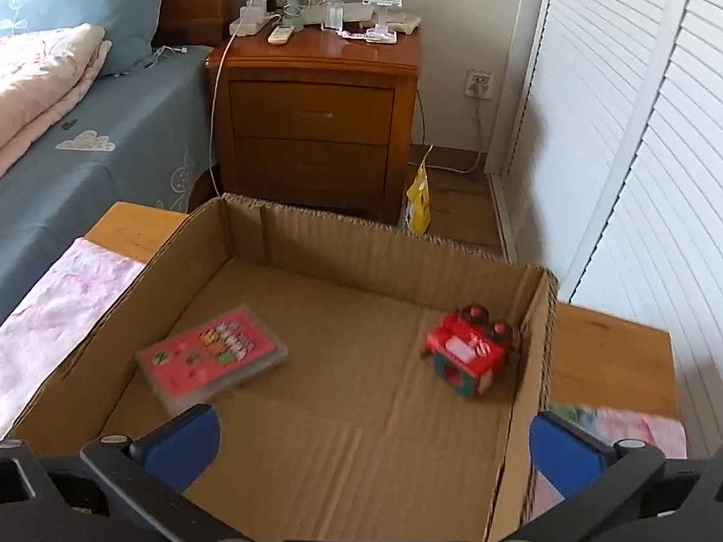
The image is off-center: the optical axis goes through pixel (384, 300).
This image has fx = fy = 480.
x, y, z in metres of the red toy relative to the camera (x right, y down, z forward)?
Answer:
0.056, 0.028, 0.273
